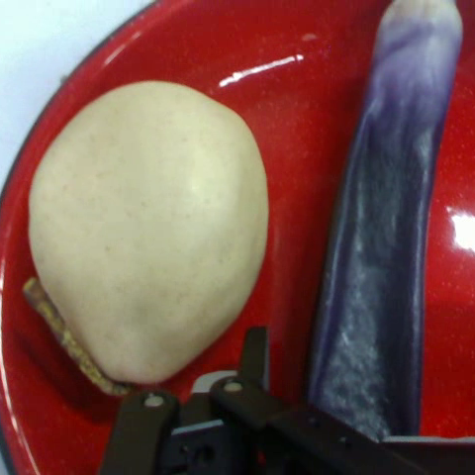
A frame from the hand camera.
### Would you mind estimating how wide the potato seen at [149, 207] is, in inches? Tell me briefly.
It measures about 3.1 in.

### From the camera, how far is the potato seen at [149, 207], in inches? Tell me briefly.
6.5 in from the camera.

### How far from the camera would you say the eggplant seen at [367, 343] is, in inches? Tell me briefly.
6.9 in, roughly.

